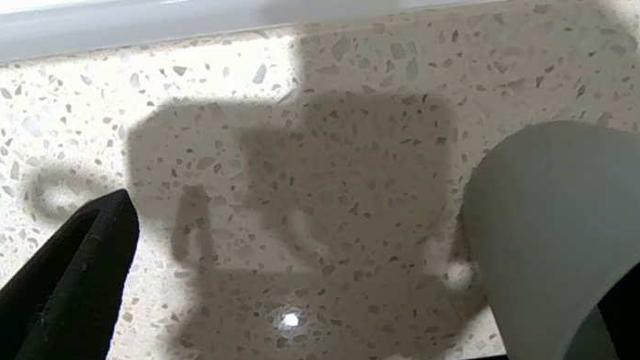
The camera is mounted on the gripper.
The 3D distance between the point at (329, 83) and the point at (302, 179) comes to 0.033 m.
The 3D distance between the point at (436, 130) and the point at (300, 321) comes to 0.084 m.
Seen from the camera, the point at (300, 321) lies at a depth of 0.221 m.
